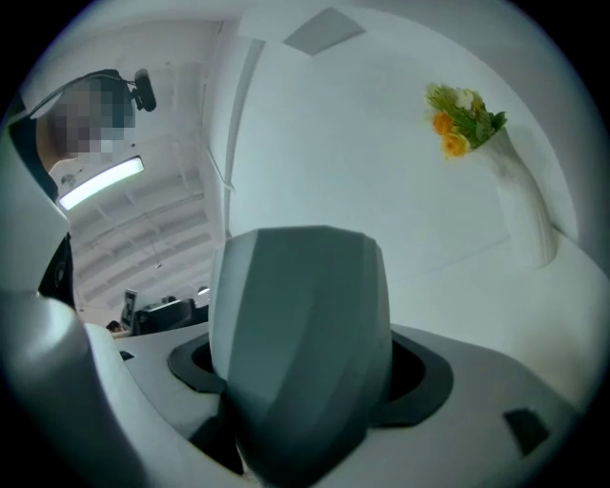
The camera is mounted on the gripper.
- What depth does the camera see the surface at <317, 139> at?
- That's 486 millimetres.
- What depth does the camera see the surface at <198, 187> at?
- That's 2338 millimetres.
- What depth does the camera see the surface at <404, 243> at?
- That's 415 millimetres.
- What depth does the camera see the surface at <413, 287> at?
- That's 436 millimetres.
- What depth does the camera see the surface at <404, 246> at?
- That's 417 millimetres.
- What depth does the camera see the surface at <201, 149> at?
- That's 1559 millimetres.
